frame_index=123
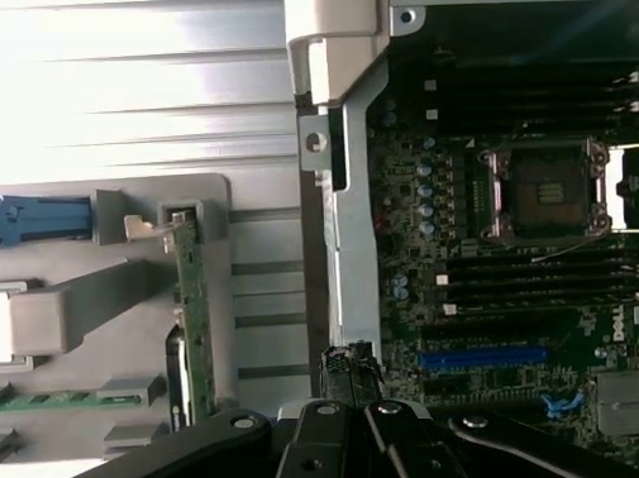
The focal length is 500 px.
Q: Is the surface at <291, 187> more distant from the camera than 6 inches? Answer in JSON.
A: {"value": true}
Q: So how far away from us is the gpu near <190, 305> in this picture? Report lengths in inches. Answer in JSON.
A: {"value_in": 11.9}
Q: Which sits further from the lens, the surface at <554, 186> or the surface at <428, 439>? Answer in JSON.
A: {"value": "surface at <554, 186>"}
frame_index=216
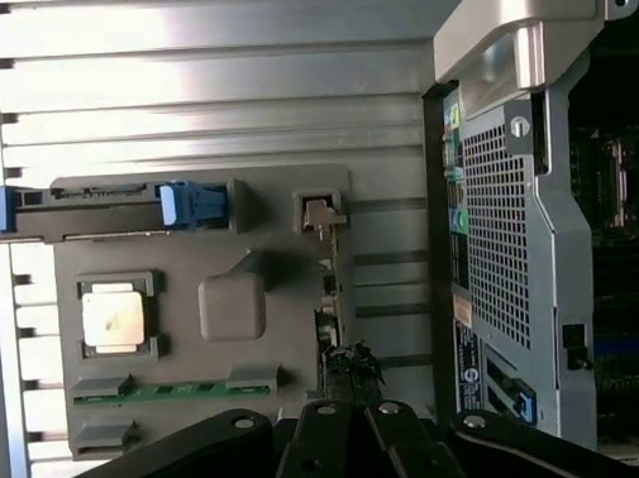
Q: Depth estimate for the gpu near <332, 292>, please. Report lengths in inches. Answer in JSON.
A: {"value_in": 11.7}
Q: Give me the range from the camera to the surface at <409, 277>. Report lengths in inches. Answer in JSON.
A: {"value_in": 14.8}
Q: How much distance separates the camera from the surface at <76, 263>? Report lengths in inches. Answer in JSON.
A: {"value_in": 14.3}
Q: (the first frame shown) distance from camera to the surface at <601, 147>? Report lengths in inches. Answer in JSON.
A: {"value_in": 13.9}
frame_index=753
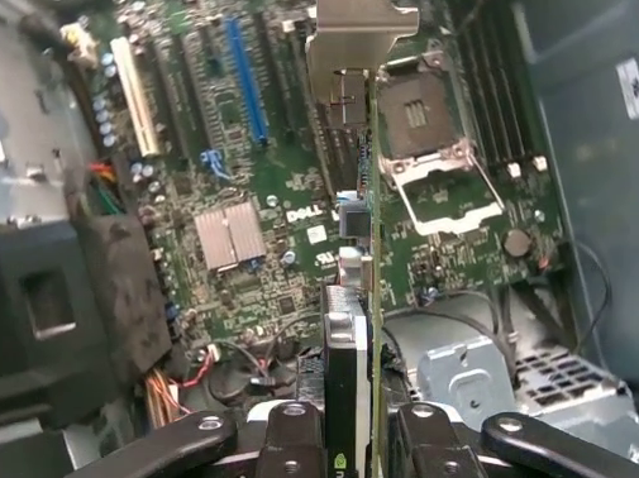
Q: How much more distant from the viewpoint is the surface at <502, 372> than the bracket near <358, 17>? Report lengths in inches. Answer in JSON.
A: {"value_in": 7.1}
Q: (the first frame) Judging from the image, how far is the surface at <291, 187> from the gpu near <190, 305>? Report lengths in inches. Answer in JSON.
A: {"value_in": 4.7}
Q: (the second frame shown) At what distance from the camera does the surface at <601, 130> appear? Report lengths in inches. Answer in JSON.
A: {"value_in": 13.8}
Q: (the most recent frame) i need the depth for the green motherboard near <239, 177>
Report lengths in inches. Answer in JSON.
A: {"value_in": 14.7}
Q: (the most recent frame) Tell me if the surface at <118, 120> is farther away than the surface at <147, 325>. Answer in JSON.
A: {"value": true}
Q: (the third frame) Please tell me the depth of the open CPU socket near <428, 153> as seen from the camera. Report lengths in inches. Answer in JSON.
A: {"value_in": 14.7}
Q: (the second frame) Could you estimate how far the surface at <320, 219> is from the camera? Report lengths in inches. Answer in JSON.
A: {"value_in": 9.7}
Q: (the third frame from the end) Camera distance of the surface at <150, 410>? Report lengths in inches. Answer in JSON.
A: {"value_in": 14.7}
